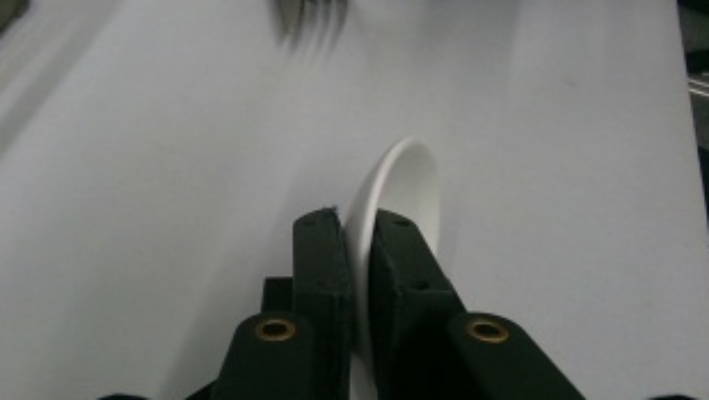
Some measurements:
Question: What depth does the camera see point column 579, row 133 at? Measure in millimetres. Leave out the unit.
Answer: 195

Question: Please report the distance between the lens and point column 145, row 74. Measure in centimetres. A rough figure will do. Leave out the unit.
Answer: 17

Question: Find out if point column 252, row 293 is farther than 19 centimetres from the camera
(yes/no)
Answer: No

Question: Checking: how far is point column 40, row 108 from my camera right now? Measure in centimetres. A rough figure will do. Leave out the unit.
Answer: 16

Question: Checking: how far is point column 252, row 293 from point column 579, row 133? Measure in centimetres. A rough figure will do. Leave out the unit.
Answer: 14

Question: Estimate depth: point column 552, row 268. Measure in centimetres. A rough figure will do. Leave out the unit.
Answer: 16

